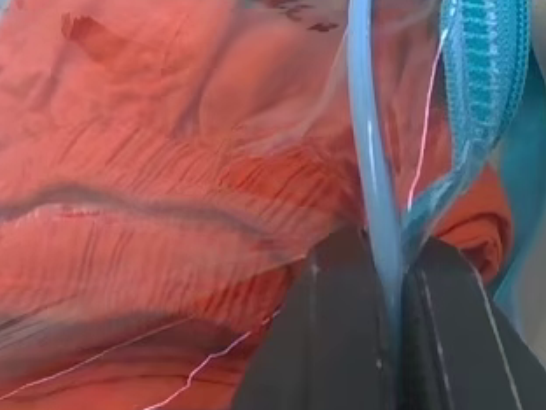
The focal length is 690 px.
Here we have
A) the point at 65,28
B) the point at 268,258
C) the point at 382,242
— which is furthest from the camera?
the point at 65,28

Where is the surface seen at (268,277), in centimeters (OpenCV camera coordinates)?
(-0.1, 1.1, 10.9)

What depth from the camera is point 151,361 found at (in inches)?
4.46

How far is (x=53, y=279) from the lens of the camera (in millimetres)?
121

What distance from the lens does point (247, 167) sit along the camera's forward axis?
11.9cm

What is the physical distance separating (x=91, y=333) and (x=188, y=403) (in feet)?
0.066

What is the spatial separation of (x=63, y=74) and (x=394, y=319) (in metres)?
0.121

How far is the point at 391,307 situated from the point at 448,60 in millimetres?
37

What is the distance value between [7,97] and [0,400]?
0.274 ft

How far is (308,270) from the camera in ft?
0.253

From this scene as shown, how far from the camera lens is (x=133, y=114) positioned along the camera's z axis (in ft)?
0.482

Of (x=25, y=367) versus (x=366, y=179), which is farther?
(x=25, y=367)

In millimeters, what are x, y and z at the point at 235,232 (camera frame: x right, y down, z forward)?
(-6, 4, 113)

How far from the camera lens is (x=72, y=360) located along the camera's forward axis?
117 millimetres

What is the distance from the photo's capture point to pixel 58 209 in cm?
13.1

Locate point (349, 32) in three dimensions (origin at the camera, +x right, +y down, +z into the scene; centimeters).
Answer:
(1.1, -2.5, 9.8)

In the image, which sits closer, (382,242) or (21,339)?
(382,242)

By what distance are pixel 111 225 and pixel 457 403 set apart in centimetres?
7.8

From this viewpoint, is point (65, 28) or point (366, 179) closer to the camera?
point (366, 179)

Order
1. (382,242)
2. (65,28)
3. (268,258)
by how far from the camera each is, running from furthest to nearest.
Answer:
(65,28)
(268,258)
(382,242)

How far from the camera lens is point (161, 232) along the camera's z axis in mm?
119

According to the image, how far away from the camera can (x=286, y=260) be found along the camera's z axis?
10.9 cm

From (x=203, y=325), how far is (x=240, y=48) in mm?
64
